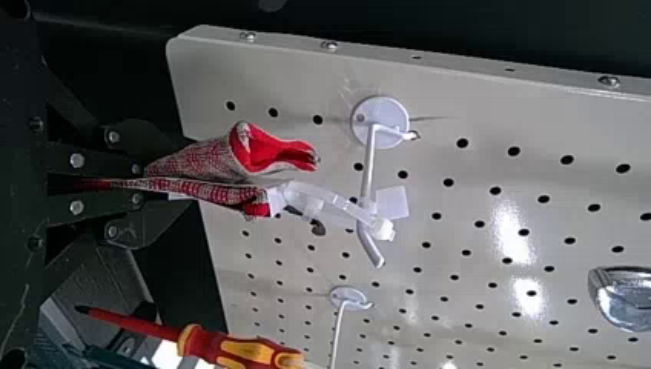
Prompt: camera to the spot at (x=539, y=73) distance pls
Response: around 175 millimeters

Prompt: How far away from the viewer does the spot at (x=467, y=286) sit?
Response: around 261 millimeters

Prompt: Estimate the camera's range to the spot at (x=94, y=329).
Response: around 368 millimeters

